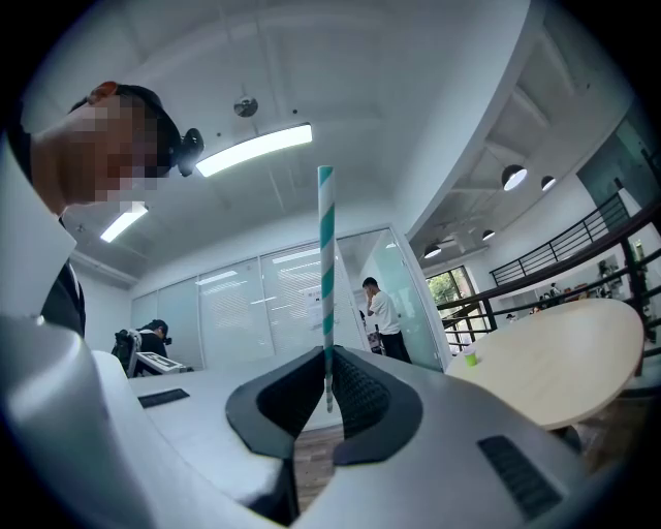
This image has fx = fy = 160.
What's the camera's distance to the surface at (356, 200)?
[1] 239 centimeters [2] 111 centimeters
1

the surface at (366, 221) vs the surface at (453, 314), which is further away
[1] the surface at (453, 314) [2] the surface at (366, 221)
1

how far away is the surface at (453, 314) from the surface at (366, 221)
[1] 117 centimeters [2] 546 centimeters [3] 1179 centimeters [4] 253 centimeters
2

